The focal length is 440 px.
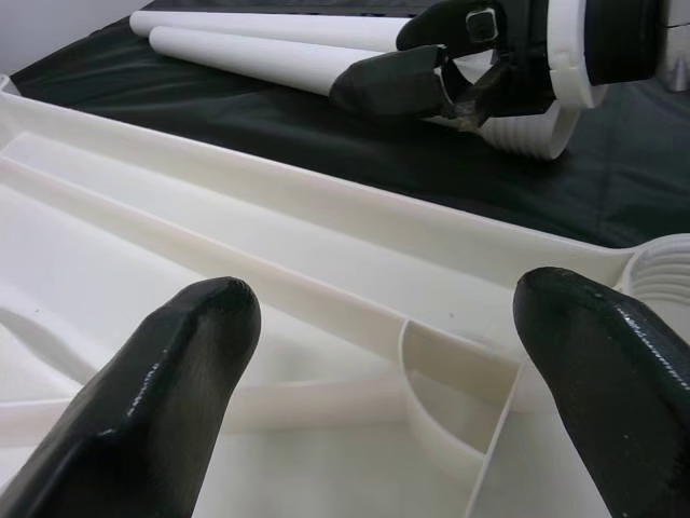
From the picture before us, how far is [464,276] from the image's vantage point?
0.543 feet

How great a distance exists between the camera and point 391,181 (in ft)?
0.73

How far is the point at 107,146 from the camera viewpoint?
10.63 inches

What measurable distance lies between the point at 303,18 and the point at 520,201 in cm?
23.2

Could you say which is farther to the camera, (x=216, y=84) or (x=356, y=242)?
(x=216, y=84)

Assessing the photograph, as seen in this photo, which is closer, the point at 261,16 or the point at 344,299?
the point at 344,299

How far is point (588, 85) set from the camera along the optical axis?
173 millimetres

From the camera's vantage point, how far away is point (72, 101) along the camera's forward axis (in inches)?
14.50

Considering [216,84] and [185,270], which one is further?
[216,84]

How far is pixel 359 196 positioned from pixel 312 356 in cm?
7.1

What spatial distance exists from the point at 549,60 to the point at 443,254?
0.09 meters

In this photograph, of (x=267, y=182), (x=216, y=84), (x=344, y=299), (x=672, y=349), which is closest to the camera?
(x=672, y=349)

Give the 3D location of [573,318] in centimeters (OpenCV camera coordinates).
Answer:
(4.1, 1.1, 8.0)

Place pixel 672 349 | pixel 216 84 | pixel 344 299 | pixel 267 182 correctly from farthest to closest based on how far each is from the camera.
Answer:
pixel 216 84 > pixel 267 182 > pixel 344 299 > pixel 672 349

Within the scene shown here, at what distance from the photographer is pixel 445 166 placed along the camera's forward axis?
0.22 m

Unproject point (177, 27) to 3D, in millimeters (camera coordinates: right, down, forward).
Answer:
(-162, -217, 406)

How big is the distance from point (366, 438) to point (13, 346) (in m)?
0.15

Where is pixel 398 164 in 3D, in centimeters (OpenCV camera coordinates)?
(2.5, -4.9, 22.7)

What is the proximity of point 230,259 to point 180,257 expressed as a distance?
3.1cm

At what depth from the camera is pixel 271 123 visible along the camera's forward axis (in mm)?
278

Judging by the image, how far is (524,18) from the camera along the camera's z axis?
16.6cm

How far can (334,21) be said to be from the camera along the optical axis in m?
0.31

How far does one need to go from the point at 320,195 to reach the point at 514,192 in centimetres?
8.9
